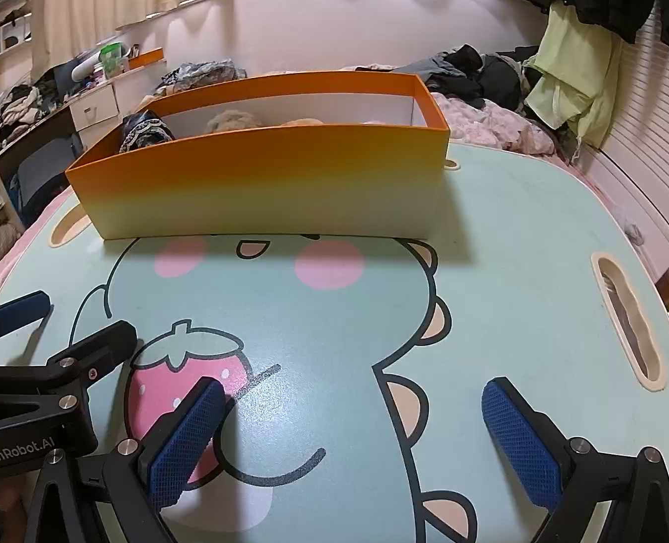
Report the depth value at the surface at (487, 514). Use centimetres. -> Depth: 7.0 cm.
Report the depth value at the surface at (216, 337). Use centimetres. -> Somewhere near 12.6 cm.
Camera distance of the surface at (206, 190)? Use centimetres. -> That's 14.6 cm.
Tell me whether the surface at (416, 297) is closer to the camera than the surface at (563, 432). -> no
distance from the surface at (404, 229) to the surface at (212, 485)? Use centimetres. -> Close to 14.7 cm.
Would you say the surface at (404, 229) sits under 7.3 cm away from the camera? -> no
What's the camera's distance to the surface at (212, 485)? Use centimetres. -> Estimated at 8.3 cm.
